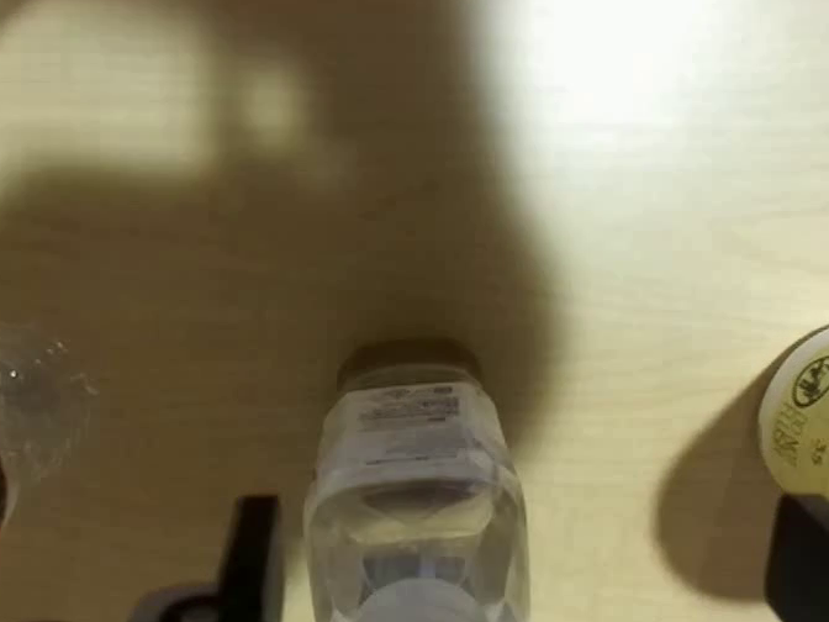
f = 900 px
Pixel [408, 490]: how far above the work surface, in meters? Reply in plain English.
It's 0.165 m up.

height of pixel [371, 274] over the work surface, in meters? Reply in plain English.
It's 0.000 m up.

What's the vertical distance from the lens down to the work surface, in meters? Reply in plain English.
It's 0.376 m up.

